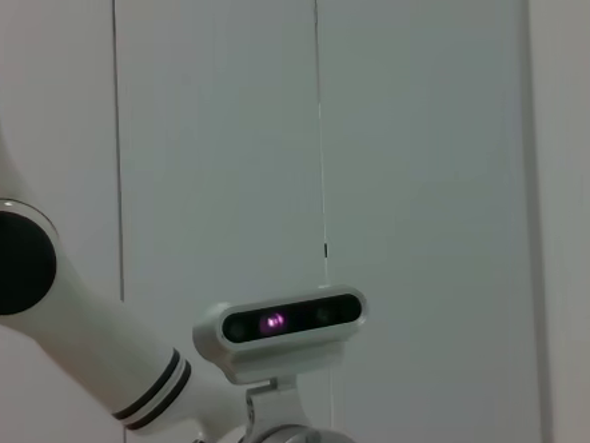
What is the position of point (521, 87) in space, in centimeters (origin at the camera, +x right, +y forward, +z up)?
(36.9, 130.9, 21.9)

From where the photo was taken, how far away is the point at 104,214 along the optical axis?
4.566 ft

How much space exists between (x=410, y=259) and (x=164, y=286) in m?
0.412

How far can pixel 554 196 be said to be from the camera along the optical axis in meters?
1.208

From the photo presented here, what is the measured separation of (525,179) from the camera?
129.1 cm

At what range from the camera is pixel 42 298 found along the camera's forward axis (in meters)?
0.536

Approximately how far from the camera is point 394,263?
1.306m

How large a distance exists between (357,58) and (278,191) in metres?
0.260

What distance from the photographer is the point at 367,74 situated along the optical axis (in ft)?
4.439

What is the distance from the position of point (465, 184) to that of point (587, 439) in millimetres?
433

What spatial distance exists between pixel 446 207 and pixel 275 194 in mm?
284

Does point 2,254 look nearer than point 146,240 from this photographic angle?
Yes

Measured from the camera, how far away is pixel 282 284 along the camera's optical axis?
1.330 meters

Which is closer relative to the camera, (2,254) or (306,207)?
(2,254)

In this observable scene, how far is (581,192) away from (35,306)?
811mm

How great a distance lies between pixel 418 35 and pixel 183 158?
0.445 metres

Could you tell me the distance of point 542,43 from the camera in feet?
4.062

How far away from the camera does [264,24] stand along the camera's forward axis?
1391mm

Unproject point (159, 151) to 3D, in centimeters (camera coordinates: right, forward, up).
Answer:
(-23.0, 139.1, 11.9)

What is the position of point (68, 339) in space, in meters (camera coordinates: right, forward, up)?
(-0.151, 0.551, -0.079)
